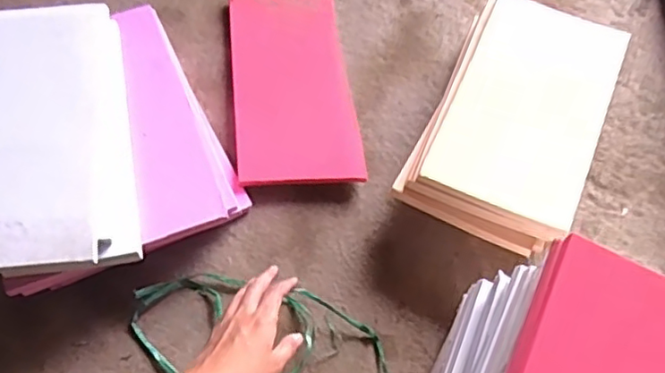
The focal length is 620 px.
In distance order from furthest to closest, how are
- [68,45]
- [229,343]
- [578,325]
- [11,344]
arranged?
[68,45] → [11,344] → [229,343] → [578,325]

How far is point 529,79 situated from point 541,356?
41.1 centimetres

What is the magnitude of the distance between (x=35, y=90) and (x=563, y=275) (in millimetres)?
515

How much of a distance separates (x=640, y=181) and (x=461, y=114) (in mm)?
231

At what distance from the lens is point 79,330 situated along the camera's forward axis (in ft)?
1.976

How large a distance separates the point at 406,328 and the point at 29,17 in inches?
20.95

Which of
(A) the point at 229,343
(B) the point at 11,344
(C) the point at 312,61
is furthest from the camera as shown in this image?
(C) the point at 312,61

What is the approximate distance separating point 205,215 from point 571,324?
35.1cm

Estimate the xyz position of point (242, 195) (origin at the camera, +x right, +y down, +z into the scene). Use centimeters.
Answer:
(-10.1, 1.0, 68.4)

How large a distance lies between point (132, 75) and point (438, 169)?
1.161 feet

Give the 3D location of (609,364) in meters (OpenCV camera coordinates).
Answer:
(0.180, 0.117, 0.416)

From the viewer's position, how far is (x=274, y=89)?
768 millimetres

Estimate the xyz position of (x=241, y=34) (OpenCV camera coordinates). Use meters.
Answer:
(-0.119, -0.196, 0.793)

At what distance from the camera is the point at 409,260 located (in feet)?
2.228

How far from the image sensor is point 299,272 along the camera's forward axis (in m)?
0.665

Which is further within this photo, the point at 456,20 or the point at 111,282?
the point at 456,20

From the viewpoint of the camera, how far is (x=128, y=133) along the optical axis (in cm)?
63.1

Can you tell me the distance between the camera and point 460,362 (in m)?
0.522

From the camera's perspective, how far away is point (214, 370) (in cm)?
44.5

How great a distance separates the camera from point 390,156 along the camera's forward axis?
2.437ft

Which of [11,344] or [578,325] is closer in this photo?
[578,325]

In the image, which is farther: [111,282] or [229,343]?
[111,282]

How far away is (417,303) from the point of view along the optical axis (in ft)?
2.189
